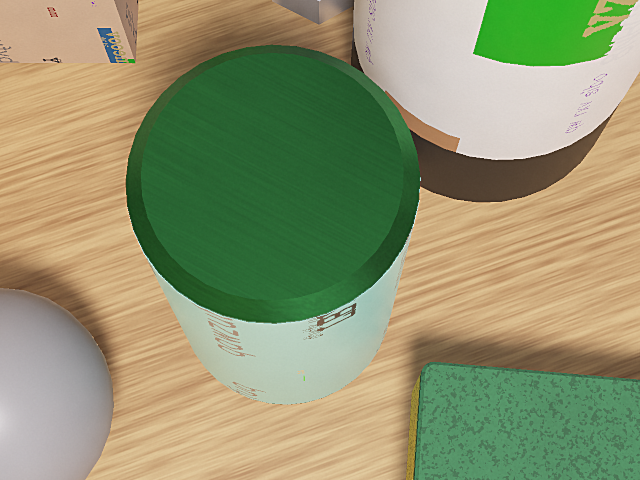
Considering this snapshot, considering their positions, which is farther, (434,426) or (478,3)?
(434,426)

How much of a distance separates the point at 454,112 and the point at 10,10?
0.143 metres

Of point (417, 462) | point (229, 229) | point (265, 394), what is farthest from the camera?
point (265, 394)

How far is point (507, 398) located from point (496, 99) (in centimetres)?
8.4

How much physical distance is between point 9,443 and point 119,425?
0.213ft

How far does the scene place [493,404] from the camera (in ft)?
1.079

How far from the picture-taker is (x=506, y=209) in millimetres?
387

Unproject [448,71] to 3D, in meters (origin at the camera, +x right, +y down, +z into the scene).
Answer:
(0.033, -0.043, 0.303)

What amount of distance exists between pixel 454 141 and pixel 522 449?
0.090m

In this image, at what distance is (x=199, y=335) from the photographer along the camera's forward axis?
299 millimetres

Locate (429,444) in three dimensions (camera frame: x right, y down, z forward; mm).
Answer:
(30, 56, 326)

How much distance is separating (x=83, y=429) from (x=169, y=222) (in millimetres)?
88

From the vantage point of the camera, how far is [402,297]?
378 mm

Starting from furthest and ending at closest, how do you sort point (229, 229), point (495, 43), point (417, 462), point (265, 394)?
point (265, 394), point (417, 462), point (495, 43), point (229, 229)

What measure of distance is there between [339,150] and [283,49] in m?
0.029

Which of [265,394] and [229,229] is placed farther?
[265,394]

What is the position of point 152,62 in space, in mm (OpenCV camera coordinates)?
(-57, -60, 402)

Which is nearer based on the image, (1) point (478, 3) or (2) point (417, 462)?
(1) point (478, 3)

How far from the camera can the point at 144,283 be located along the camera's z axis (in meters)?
0.379

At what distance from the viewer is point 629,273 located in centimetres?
38.0

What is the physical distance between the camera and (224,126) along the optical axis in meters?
0.264

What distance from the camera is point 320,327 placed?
0.877 ft

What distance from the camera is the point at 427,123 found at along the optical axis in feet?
1.114
